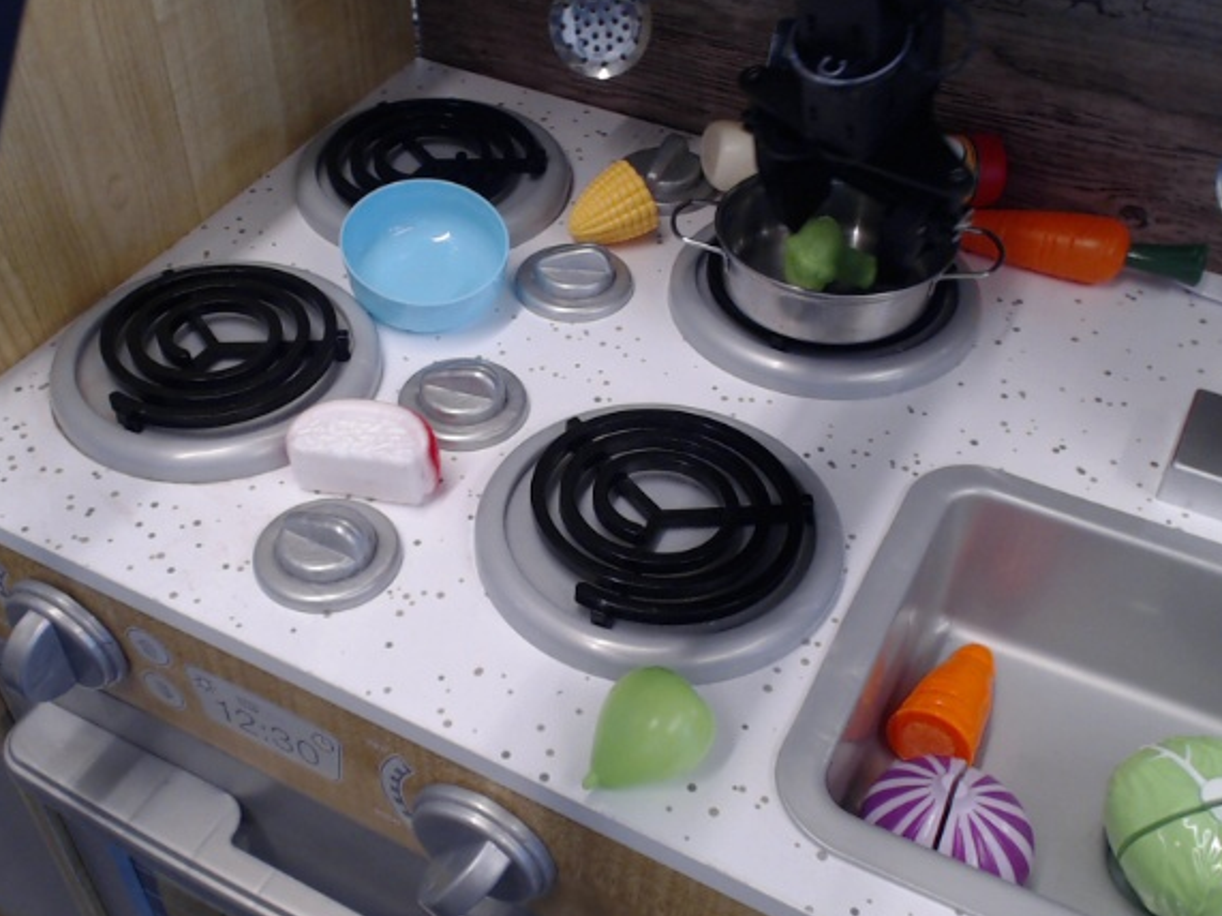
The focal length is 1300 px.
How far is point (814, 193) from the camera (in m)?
0.551
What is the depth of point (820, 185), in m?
0.551
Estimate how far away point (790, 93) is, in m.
0.500
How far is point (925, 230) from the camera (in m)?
0.492
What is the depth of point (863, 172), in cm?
50.0
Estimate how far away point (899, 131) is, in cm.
48.3
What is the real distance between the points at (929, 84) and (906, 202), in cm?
4.3
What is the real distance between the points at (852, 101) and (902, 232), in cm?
5.8
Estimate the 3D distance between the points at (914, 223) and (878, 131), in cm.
3.7
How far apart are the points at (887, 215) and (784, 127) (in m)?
0.055
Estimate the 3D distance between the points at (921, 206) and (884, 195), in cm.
1.8
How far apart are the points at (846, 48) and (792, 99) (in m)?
0.064
